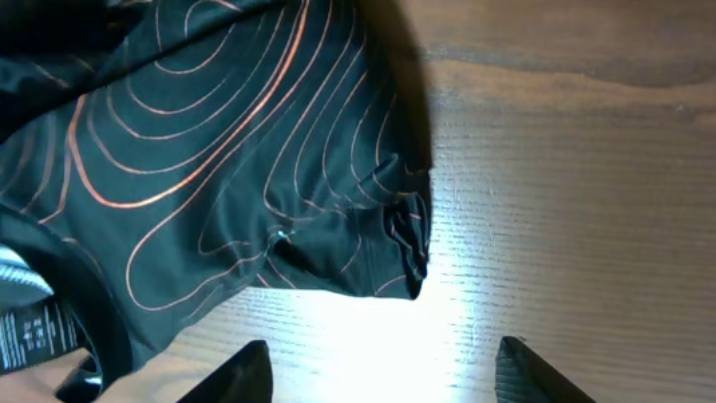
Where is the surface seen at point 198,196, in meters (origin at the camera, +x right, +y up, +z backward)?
(-0.068, 0.002, -0.190)

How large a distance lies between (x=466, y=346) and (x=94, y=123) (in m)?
0.213

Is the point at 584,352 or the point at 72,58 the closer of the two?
the point at 72,58

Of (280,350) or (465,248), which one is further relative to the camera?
(280,350)

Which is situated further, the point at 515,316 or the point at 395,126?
the point at 515,316

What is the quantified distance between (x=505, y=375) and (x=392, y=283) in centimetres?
13.8

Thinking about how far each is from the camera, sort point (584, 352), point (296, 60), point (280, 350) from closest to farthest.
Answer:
1. point (296, 60)
2. point (584, 352)
3. point (280, 350)

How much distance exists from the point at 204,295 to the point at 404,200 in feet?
0.353

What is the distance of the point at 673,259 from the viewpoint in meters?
0.198

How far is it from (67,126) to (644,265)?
268 mm

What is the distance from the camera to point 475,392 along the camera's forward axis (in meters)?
0.253

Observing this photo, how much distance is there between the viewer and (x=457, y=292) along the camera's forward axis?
0.755 ft

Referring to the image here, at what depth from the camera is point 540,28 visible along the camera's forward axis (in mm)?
176

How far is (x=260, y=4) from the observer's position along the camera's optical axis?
16.9cm

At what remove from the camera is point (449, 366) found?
9.83 inches

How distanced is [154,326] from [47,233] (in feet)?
0.211

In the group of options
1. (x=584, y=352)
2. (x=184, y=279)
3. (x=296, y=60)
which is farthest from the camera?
(x=584, y=352)

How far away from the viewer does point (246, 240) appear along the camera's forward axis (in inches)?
7.90

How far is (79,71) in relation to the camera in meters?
0.203

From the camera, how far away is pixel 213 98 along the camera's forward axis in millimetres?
178

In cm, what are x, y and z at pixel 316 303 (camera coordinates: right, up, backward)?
(-2.4, -5.9, -25.3)

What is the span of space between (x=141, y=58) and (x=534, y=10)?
0.528 ft

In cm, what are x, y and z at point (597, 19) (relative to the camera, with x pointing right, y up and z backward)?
(9.6, 7.3, -17.0)
